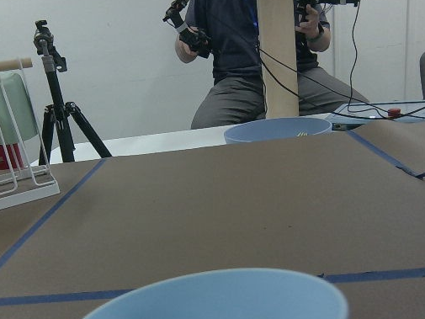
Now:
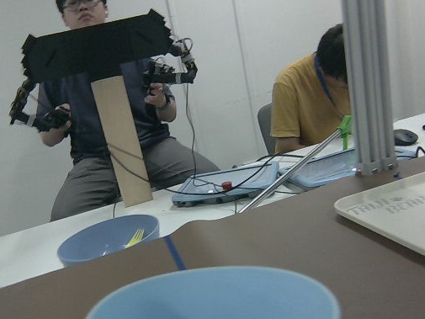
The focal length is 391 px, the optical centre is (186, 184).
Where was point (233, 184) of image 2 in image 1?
[402, 112]
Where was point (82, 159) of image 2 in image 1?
[224, 78]
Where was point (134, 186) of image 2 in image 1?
[282, 104]
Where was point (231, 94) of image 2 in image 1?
[386, 37]
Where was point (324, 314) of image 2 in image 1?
out of view
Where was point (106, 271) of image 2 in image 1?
[287, 148]
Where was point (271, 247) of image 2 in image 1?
out of view
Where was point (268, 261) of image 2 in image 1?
out of view
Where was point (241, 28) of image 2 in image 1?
out of view
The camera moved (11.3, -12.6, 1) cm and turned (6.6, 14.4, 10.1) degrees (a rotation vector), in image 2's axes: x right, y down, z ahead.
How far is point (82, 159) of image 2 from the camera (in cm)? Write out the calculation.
In image 1: (224, 78)
Lens distortion: small
Corrected for the turn = (224, 78) rotated by (-6.6, -14.4, -10.1) degrees = (111, 128)
Shift in y = 128 − 159 = -31 px
Pixels from centre = 128 − 184 = -56 px
Depth = (focal length × move down − pixels from centre × move ahead) / shift = (391 × (-12.6) − (-56) × 1) / (-31) = (-4926.6 − (-56)) / (-31) = -4870.6 / (-31) = 157.1 cm
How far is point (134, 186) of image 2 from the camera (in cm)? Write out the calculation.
In image 1: (282, 104)
Lens distortion: small
Corrected for the turn = (282, 104) rotated by (-6.6, -14.4, -10.1) degrees = (171, 145)
Shift in y = 145 − 186 = -41 px
Pixels from centre = 145 − 184 = -39 px
Depth = (focal length × move down − pixels from centre × move ahead) / shift = (391 × (-12.6) − (-39) × 1) / (-41) = (-4926.6 − (-39)) / (-41) = -4887.6 / (-41) = 119.2 cm
